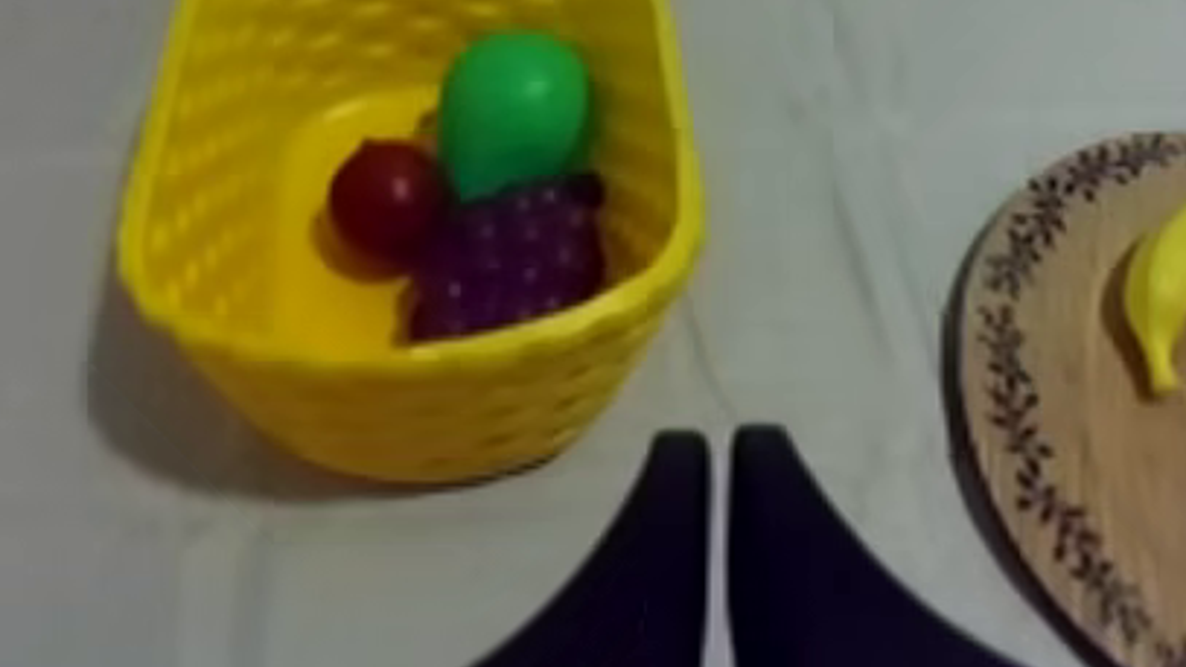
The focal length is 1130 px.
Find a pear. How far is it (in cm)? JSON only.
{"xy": [514, 103], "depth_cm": 42.4}
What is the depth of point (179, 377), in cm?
39.7
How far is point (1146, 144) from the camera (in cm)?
52.3
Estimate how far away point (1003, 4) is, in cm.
60.0
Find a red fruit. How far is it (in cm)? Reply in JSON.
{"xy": [383, 193], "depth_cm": 41.2}
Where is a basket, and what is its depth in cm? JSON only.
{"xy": [415, 403], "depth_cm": 31.3}
